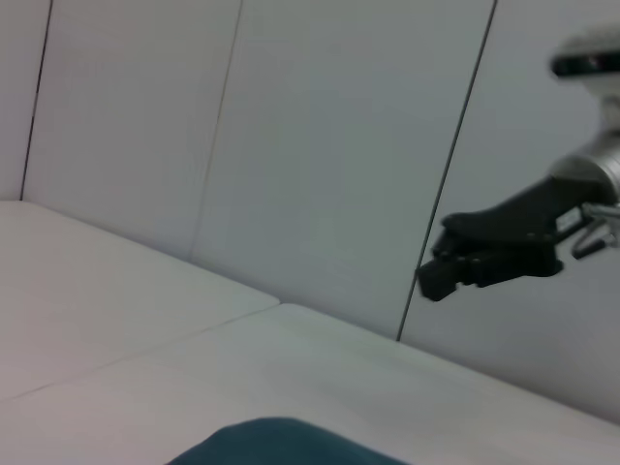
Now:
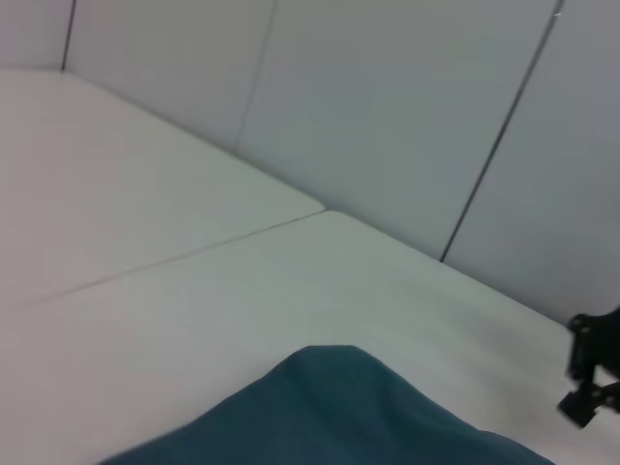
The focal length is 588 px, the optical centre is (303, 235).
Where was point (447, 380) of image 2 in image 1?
[400, 451]
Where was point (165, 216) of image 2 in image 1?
[112, 320]
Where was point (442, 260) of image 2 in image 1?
[398, 339]
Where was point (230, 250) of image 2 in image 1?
[178, 346]
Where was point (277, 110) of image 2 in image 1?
[226, 214]
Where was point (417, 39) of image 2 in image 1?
[345, 137]
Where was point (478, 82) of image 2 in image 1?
[404, 169]
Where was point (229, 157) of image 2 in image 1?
[183, 263]
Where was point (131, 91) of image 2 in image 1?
[86, 212]
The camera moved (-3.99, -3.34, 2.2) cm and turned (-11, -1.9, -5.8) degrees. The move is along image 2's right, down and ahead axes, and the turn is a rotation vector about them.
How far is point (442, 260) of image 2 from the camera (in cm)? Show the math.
Same point in image 1: (398, 339)
Lens distortion: small
Without the rotation = (398, 339) rotated by (11, 1.9, 5.8) degrees = (411, 235)
Disparity in x = 411 - 442 = -31 px
Pixels from centre = 411 - 303 = 108 px
Depth = (focal length · move right - pixels from centre · move ahead) / disparity = (588 · (-3.99) - 108 · 2.2) / (-31) = (-2346.12 - 237.6) / (-31) = -2583.72 / (-31) = 83.3 cm
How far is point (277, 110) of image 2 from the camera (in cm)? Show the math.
Same point in image 1: (226, 214)
Lens distortion: small
Without the rotation = (226, 214) rotated by (11, 1.9, 5.8) degrees = (252, 92)
Disparity in x = 252 - 277 = -25 px
Pixels from centre = 252 - 303 = -51 px
Depth = (focal length · move right - pixels from centre · move ahead) / disparity = (588 · (-3.99) - (-51) · 2.2) / (-25) = (-2346.12 - (-112.2)) / (-25) = -2233.92 / (-25) = 89.4 cm
